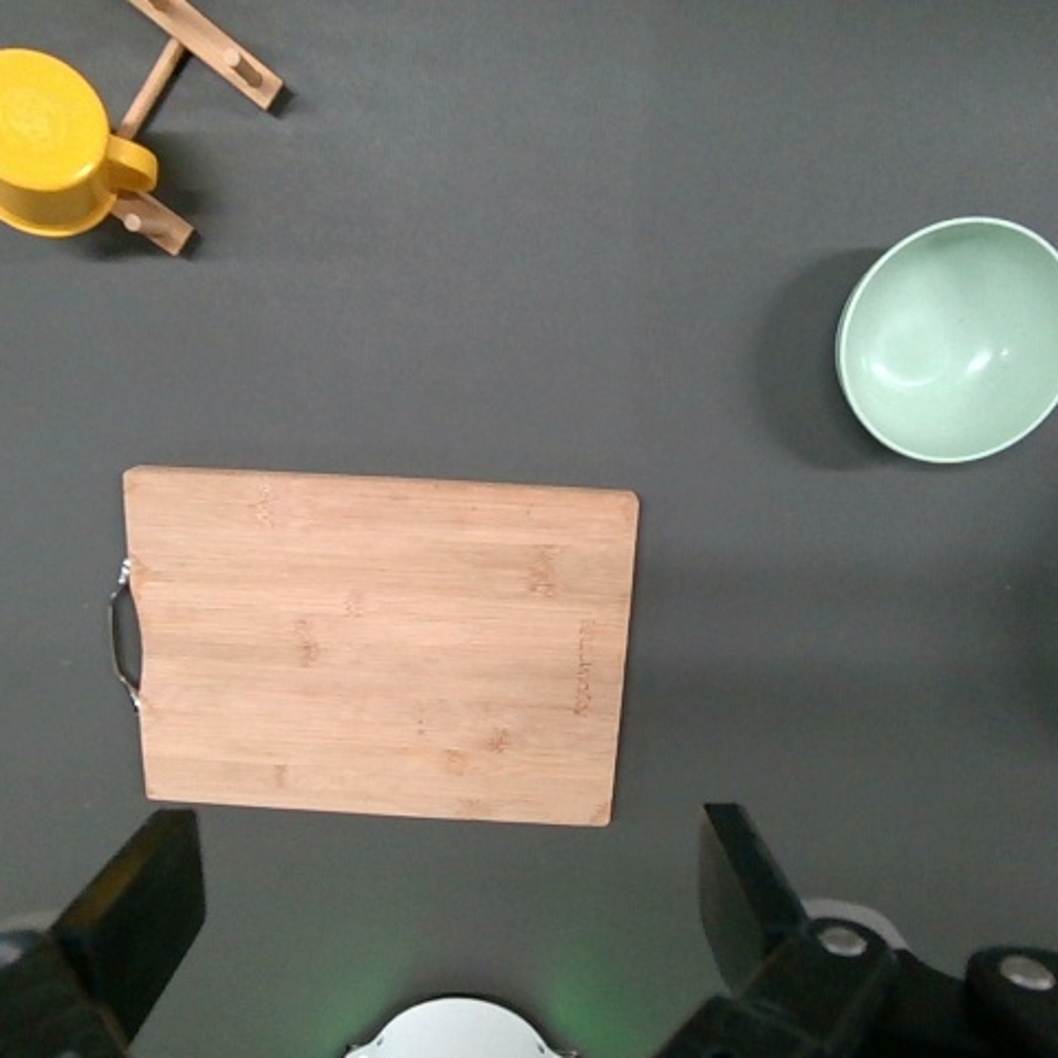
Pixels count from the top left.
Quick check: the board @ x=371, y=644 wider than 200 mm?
yes
